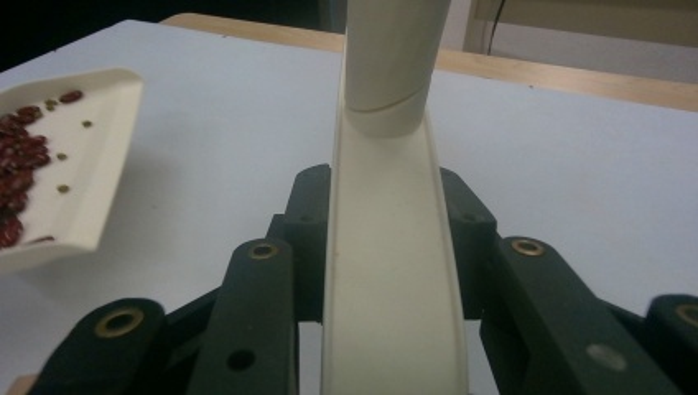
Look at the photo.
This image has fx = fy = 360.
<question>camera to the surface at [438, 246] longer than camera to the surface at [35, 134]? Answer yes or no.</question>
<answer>No</answer>
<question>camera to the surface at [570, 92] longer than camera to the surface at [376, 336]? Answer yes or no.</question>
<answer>Yes</answer>
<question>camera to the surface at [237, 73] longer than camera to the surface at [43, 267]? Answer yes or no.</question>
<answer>Yes</answer>
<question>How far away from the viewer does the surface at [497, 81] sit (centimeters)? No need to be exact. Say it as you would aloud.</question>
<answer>Thirty-eight centimetres</answer>
